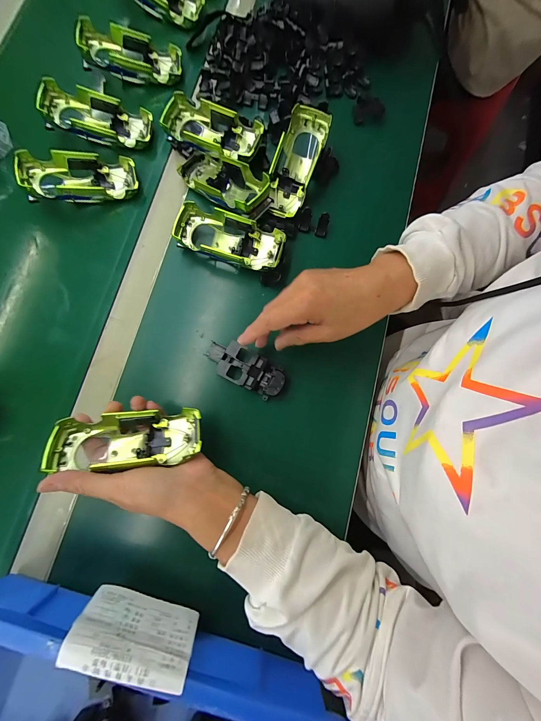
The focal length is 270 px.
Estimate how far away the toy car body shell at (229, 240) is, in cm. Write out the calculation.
Edges: (175, 220), (283, 255)
True span ≈ 14.2 cm
Span in pixels = √((283 - 175)² + (255 - 220)²) = 114 px
Distance from the camera = focal length · true span / span in pixels = 270 · 14.2 / 114 = 33.6 cm
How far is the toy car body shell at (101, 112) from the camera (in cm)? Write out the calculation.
Edges: (36, 95), (151, 136)
True span ≈ 16.7 cm
Span in pixels = √((151 - 36)² + (136 - 95)²) = 122 px
Distance from the camera = focal length · true span / span in pixels = 270 · 16.7 / 122 = 37.0 cm
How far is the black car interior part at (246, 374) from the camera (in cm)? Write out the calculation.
Edges: (209, 348), (283, 387)
True span ≈ 10.0 cm
Span in pixels = √((283 - 209)² + (387 - 348)²) = 84 px
Distance from the camera = focal length · true span / span in pixels = 270 · 10.0 / 84 = 32.1 cm
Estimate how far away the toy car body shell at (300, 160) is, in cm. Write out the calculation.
Edges: (316, 108), (274, 215)
True span ≈ 15.2 cm
Span in pixels = √((316 - 274)² + (215 - 108)²) = 115 px
Distance from the camera = focal length · true span / span in pixels = 270 · 15.2 / 115 = 35.7 cm
